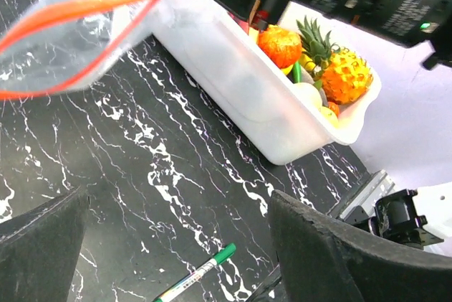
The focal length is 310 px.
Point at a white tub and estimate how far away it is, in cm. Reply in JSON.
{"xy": [284, 125], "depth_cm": 49.3}
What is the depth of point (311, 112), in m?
0.440
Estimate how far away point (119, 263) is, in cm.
35.7
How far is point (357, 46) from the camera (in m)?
0.707
